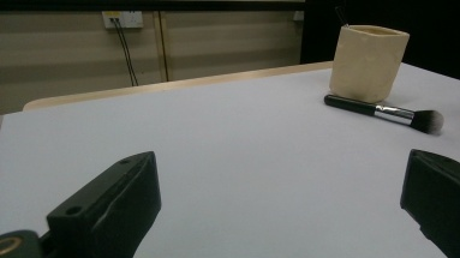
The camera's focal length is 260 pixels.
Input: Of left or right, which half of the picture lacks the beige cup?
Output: left
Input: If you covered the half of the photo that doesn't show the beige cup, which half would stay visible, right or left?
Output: right
